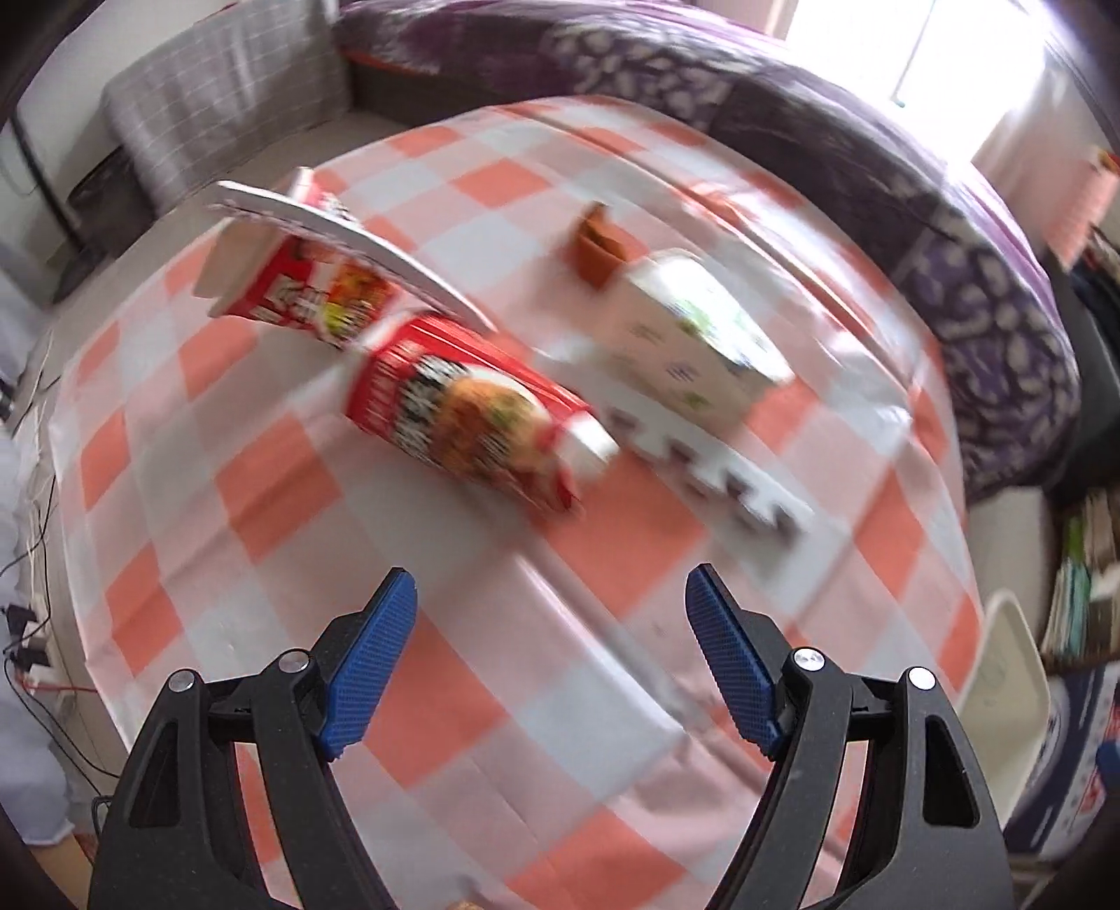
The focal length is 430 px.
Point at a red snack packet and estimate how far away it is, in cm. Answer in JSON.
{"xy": [433, 390], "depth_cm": 13.6}
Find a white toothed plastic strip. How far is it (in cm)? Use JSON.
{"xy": [243, 200], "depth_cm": 9.8}
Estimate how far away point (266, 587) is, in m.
0.15
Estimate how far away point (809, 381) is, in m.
0.21
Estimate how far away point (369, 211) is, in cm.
24.1
